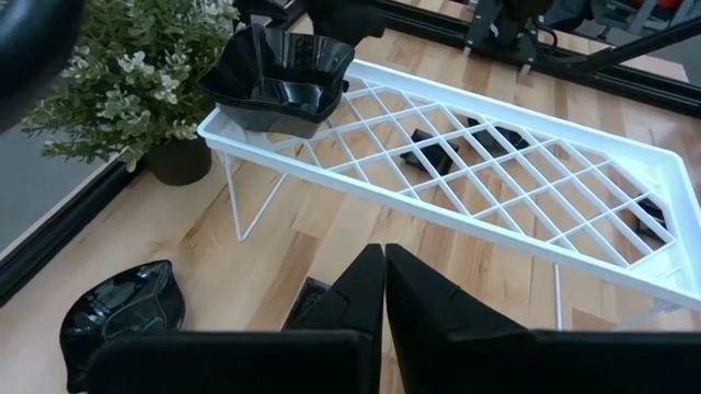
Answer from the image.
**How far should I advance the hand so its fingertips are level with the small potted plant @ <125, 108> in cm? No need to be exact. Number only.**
17

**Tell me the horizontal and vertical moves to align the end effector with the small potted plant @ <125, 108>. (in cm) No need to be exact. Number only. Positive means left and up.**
[18, 3]

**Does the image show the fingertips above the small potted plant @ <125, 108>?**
no

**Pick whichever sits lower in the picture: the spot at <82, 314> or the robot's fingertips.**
the spot at <82, 314>

